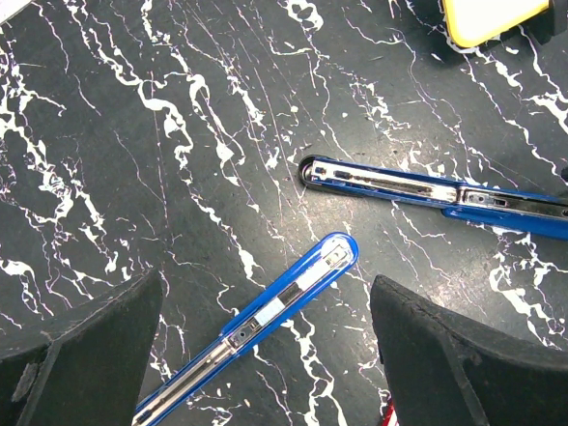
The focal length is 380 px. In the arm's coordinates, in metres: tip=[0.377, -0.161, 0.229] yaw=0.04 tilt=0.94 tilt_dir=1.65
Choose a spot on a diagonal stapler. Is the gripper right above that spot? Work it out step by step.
Diagonal stapler: pixel (557, 217)
Where the gripper would land: (280, 269)
Error right in the picture ≈ 0.239 m
Error up in the picture ≈ 0.045 m
Picture right, in the arm's axes = (cos(yaw), sin(yaw)) = (cos(0.04), sin(0.04)) = (0.999, 0.040)
Picture up, in the arm's axes = (-sin(yaw), cos(yaw)) = (-0.040, 0.999)
Move = error right · picture right + error up · picture up = 0.239 · (0.999, 0.040) + 0.045 · (-0.040, 0.999) = (0.237, 0.055) m
Target = tip + move = (0.377, -0.161) + (0.237, 0.055) = (0.614, -0.106) m
Length of the move = √(0.237² + 0.055²) = 0.243 m
Lined up (within 0.02 m)? 0.243 ≥ 0.02, so no
